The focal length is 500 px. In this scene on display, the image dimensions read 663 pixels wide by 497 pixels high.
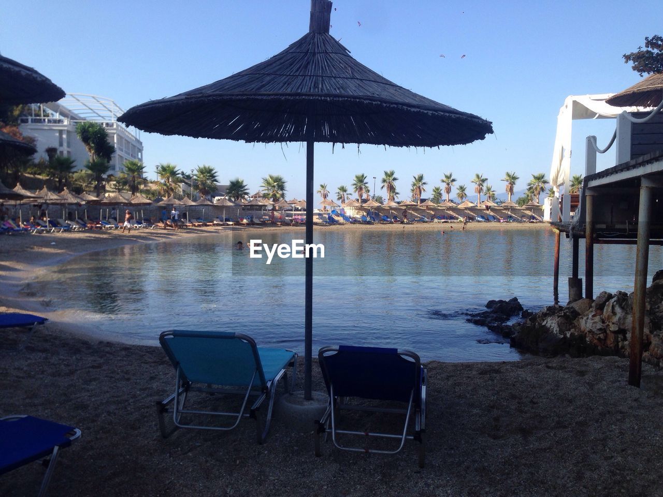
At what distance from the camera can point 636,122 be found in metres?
6.23

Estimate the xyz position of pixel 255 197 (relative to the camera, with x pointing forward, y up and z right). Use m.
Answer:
(67.25, 6.87, -10.29)

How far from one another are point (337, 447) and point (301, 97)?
6.70 ft

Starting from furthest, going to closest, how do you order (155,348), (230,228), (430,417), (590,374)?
(230,228)
(155,348)
(590,374)
(430,417)

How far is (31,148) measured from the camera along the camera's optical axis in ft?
11.5

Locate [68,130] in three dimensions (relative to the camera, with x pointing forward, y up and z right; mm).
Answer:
(55594, 13176, -29322)

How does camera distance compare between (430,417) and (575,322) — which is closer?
(430,417)

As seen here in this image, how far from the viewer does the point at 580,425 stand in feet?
11.6

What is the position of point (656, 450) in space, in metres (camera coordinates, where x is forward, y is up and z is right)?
(3.07, -1.25, 2.00)

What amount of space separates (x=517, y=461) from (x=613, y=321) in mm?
4988

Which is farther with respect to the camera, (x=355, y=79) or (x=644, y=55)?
(x=644, y=55)

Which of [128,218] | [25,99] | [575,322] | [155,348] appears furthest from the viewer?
[128,218]

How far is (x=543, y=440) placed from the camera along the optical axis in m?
3.30

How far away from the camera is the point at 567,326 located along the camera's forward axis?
7.82 m

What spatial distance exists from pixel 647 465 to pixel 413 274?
56.9 ft

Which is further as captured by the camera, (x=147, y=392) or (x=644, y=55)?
(x=644, y=55)

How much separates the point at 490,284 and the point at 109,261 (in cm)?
1535

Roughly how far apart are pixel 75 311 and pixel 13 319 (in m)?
5.45

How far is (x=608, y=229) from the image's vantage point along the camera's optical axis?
9383 millimetres

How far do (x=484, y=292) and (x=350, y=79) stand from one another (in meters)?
13.5

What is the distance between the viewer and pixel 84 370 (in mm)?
4934

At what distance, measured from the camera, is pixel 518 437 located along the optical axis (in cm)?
336

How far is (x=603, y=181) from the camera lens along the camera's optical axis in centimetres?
743
